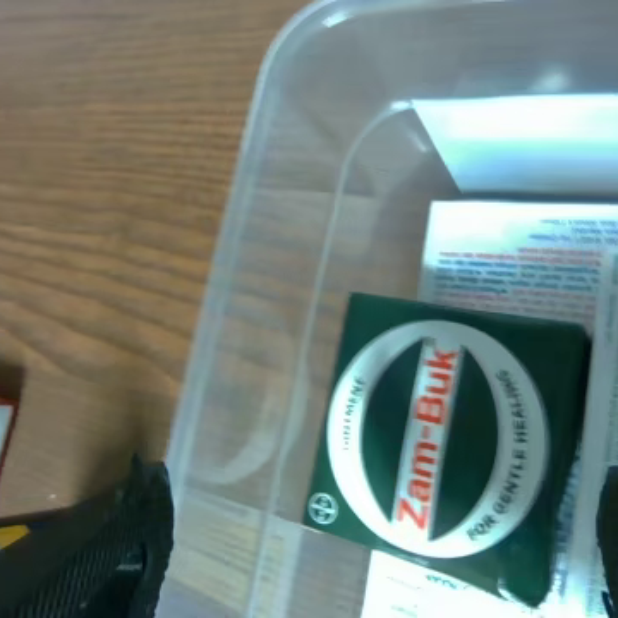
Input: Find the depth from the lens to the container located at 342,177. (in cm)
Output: Roughly 14.1 cm.
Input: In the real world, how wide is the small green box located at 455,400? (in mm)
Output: Roughly 59 mm.
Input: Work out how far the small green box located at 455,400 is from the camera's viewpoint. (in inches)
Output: Roughly 5.2 in.
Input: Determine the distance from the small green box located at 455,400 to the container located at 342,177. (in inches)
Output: Roughly 2.4 in.
